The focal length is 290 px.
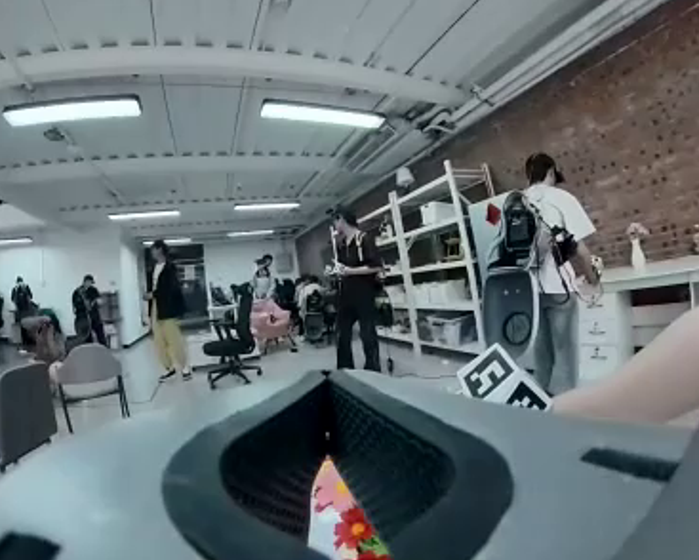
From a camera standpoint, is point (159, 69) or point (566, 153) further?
point (566, 153)

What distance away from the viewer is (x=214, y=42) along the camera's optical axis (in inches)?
61.33

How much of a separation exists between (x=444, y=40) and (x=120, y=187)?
16.043 ft

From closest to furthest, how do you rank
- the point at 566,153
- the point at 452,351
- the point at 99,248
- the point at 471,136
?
the point at 566,153 → the point at 471,136 → the point at 452,351 → the point at 99,248

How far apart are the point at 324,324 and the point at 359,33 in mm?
4020

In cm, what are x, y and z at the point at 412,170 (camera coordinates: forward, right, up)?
(402.5, 96.1, 160.5)

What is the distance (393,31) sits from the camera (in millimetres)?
1794

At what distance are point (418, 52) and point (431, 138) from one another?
127.0cm

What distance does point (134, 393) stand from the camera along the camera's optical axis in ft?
9.033

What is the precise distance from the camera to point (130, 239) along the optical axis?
4711 millimetres

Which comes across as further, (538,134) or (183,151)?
(183,151)

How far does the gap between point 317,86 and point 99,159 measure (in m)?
2.997

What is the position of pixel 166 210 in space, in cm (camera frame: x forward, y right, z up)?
(424.0, -314.1, 111.7)

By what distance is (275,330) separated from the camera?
4.612 metres

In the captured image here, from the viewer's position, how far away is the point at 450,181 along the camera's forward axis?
8.636 feet

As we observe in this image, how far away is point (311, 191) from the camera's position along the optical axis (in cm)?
523.6

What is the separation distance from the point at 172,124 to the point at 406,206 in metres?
3.015

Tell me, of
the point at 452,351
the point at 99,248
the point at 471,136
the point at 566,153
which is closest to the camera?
the point at 566,153

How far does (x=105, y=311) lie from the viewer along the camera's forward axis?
4432 mm

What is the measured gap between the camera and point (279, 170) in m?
4.066

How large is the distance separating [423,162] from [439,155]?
304mm

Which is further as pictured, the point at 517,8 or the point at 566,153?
the point at 566,153

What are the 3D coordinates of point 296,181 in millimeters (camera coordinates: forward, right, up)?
(4842, -946, 1748)
